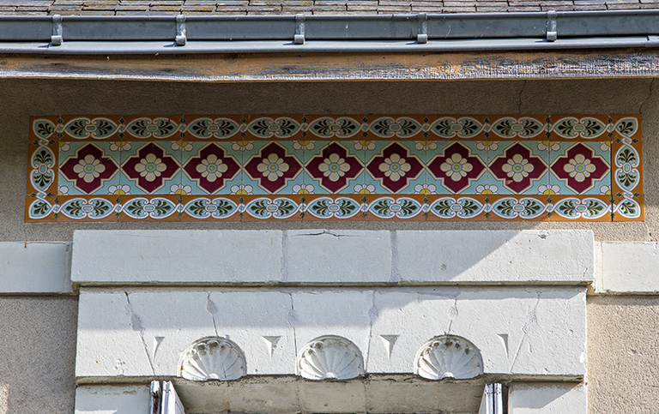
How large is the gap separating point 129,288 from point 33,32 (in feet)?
4.22

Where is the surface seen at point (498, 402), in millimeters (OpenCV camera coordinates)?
(688, 794, 8352)

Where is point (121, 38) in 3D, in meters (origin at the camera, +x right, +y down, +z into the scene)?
(-0.81, -0.66, 7.98)

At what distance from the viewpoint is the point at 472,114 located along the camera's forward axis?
30.6 ft

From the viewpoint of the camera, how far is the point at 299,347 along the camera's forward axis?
8500 millimetres

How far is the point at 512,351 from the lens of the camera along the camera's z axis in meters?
8.43

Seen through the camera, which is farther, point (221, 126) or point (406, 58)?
point (221, 126)

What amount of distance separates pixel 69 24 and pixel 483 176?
6.97 feet

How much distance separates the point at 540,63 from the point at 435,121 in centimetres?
149

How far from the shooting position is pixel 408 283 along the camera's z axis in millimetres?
8633

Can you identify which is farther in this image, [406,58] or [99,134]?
[99,134]

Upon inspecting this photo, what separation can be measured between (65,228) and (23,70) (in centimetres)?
125

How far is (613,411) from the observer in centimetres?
847

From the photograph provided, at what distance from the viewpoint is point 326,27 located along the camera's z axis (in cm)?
795

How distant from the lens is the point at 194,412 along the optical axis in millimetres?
8789

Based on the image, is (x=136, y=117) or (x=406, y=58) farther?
(x=136, y=117)

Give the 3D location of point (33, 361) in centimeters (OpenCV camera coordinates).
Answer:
(-125, 65, 873)

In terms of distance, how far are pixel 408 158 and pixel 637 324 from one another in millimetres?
1308

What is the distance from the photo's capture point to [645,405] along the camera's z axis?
27.7 ft

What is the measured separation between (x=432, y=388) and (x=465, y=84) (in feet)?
4.85

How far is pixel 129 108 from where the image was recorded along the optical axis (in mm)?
9422
